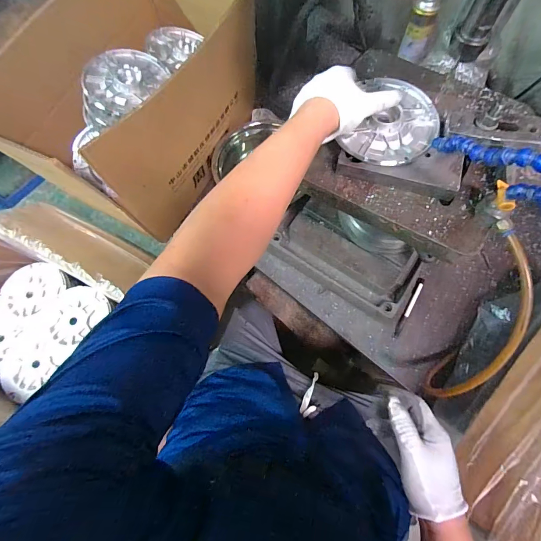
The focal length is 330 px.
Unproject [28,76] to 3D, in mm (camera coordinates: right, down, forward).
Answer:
(-414, -335, 582)

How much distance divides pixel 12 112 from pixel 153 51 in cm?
26.2

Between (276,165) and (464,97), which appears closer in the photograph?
(276,165)

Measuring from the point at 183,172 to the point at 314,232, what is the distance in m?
0.294

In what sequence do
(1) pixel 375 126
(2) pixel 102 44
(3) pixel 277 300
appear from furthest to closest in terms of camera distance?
(3) pixel 277 300 > (2) pixel 102 44 > (1) pixel 375 126

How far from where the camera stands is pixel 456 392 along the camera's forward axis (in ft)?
1.497

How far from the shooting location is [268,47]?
0.761 metres

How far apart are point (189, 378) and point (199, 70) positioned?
0.497 metres

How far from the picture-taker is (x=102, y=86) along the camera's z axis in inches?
21.23

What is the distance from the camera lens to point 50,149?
668 mm

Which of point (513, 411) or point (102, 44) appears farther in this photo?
point (102, 44)

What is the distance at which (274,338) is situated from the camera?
74.6 centimetres

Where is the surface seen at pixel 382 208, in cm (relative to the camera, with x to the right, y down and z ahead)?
(14.5, -8.0, 41.6)

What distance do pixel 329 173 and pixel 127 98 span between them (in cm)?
36.0

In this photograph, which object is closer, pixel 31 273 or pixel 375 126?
pixel 375 126

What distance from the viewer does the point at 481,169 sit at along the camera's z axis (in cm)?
42.3

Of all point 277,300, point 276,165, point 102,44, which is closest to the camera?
point 276,165

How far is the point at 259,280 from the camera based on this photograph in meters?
0.999

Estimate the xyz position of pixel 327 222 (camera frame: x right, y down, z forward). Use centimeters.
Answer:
(12.0, -10.1, 68.3)

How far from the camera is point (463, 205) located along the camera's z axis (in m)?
0.408

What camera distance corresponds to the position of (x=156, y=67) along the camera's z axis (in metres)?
0.571

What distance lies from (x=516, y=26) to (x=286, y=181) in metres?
0.945

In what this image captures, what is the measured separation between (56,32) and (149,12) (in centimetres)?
20.3
